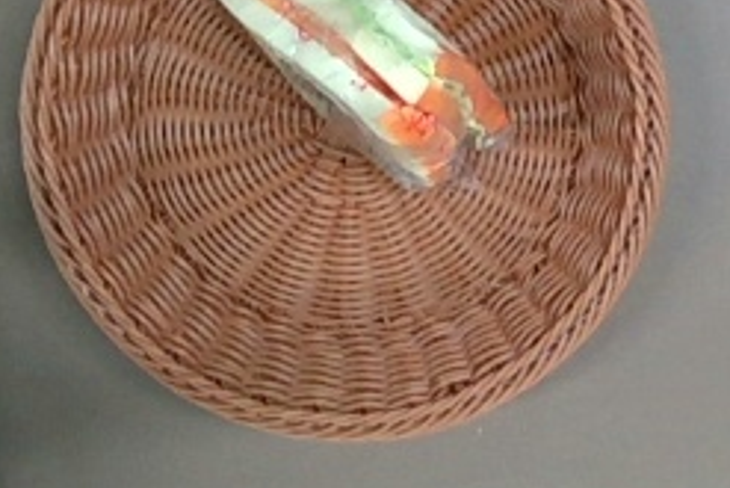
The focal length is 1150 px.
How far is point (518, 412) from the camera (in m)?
0.607
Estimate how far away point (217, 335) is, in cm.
55.9
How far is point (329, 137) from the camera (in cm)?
56.0
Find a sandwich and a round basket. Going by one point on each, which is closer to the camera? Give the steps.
Sandwich: at (359, 51), depth ≈ 46.1 cm
Round basket: at (152, 208), depth ≈ 56.3 cm
Comparison: 46.1 < 56.3
Closer to the camera: sandwich
